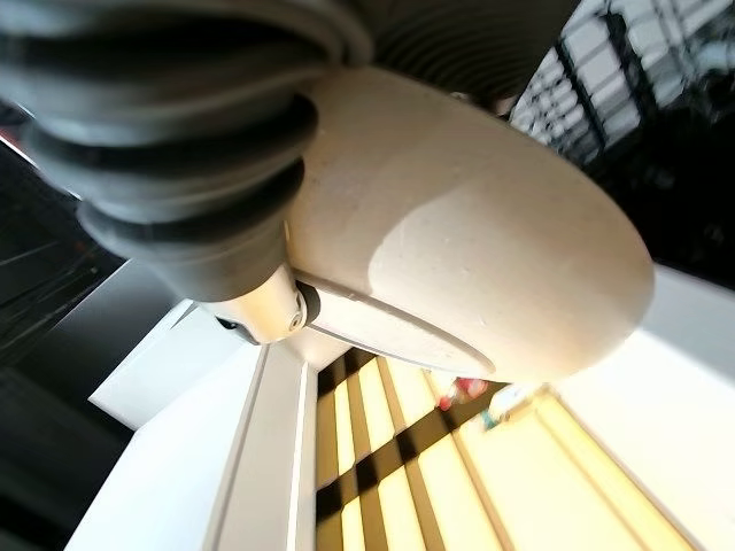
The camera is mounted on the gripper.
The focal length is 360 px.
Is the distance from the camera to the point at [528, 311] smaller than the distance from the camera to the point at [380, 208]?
no
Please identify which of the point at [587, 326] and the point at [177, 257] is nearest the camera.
the point at [177, 257]
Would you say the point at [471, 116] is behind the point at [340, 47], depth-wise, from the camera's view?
yes
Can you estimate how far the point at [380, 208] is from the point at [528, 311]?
0.095 m
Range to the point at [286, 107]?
0.073 m
